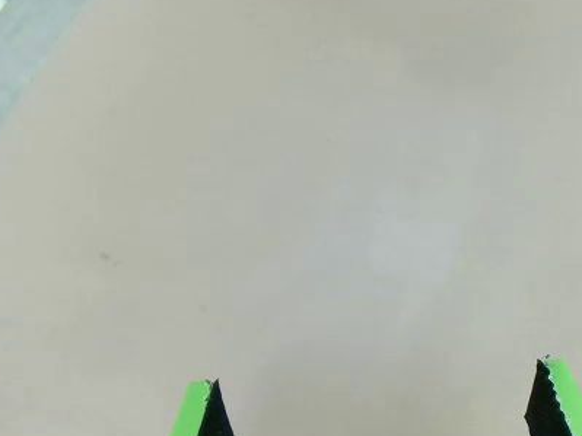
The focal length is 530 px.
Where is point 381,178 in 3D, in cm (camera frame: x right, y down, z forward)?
(6.9, -3.1, 40.1)

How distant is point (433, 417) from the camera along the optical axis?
363mm

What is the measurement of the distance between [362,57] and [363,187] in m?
0.112

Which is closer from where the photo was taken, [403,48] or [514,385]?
[514,385]

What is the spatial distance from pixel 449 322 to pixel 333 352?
0.295 feet

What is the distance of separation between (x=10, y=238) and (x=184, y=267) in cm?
17.1

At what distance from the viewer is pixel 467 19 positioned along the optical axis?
16.57 inches

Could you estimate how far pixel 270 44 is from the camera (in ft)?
1.423

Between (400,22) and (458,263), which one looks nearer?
(458,263)

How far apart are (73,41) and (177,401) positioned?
33.9 cm

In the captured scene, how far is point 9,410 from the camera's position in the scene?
398mm

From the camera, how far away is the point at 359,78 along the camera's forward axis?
419mm

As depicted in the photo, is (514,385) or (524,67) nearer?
(514,385)

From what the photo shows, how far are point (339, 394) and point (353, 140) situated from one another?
19.4 cm

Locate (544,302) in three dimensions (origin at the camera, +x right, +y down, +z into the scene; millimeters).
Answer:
(194, 64, 370)

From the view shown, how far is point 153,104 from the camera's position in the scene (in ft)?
1.425

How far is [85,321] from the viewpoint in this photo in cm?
40.5

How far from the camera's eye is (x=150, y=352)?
15.53 inches

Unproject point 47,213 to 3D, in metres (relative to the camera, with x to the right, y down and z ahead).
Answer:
(-0.212, -0.006, 0.427)

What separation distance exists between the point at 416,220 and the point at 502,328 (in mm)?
106

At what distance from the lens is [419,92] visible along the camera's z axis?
16.21 inches
